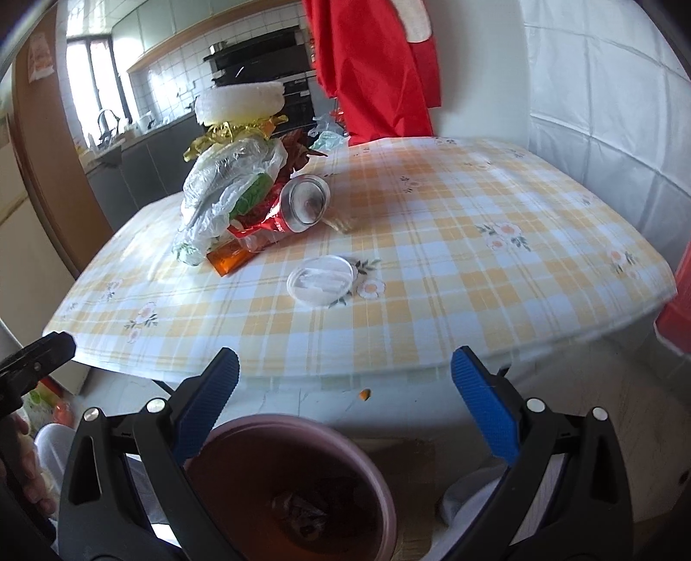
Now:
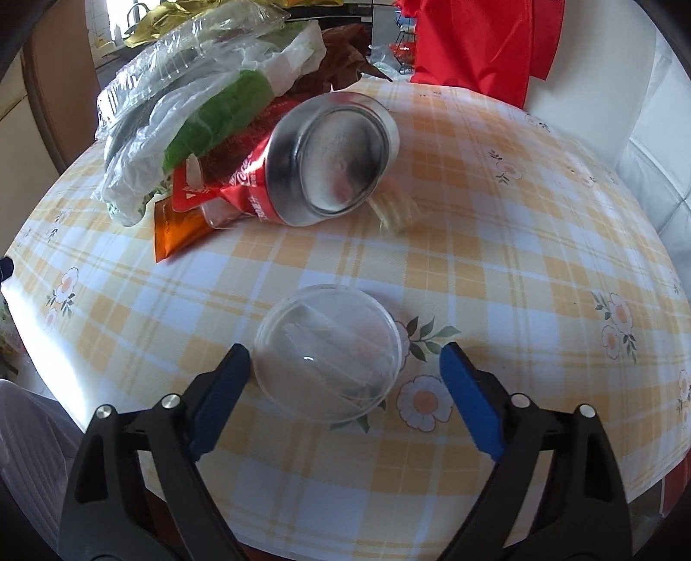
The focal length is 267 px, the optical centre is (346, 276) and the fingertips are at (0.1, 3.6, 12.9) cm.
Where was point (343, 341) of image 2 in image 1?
[327, 275]
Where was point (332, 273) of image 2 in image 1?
[317, 255]
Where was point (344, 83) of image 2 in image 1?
[300, 165]
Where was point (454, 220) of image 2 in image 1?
[375, 220]
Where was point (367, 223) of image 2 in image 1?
[329, 233]
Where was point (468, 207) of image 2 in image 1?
[384, 211]
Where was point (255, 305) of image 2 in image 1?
[283, 277]
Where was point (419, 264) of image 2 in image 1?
[357, 242]
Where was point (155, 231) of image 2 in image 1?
[213, 266]
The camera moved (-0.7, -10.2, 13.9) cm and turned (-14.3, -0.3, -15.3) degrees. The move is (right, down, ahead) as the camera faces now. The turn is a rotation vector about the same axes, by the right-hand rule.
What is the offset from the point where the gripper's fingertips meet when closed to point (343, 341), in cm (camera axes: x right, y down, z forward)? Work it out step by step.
In image 1: (327, 275)
Lens distortion: small
With the camera's turn undone = (327, 275) rotated by (14.3, 0.3, 15.3) degrees = (338, 203)
Parallax in y = 203 − 341 = -138 px
Pixels from centre = 203 − 276 = -73 px
Depth = (focal length × move down − pixels from centre × move ahead) / parallax = (267 × (-10.2) − (-73) × 13.9) / (-138) = (-2723.4 − (-1014.7)) / (-138) = -1708.7 / (-138) = 12.4 cm
Right of the camera = (x − centre x) × depth / focal length = (343 − 346) × 12.4 / 267 = -0.1 cm
Down from the camera = (y − centre y) × depth / focal length = (341 − 276) × 12.4 / 267 = 3.0 cm
Offset = (right, down, depth) − fingertips = (-0.1, 3.0, 12.4) − (0.1, 3.6, 12.9) = (-0.2, -0.6, -0.5) cm
Between the fingers? yes
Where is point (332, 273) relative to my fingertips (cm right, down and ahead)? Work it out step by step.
In image 1: (317, 255)
Lens distortion: small
With the camera's turn undone = (317, 255) rotated by (14.3, 0.3, 15.3) degrees = (333, 179)
Parallax in y = 179 − 273 = -94 px
Pixels from centre = 179 − 276 = -97 px
Depth = (focal length × move down − pixels from centre × move ahead) / parallax = (267 × (-10.2) − (-97) × 13.9) / (-94) = (-2723.4 − (-1348.3)) / (-94) = -1375.1 / (-94) = 14.6 cm
Right of the camera = (x − centre x) × depth / focal length = (332 − 346) × 14.6 / 267 = -0.8 cm
Down from the camera = (y − centre y) × depth / focal length = (273 − 276) × 14.6 / 267 = -0.2 cm
Offset = (right, down, depth) − fingertips = (-0.8, -0.2, 14.6) − (0.1, 3.6, 12.9) = (-0.9, -3.8, 1.7) cm
Between the fingers? no
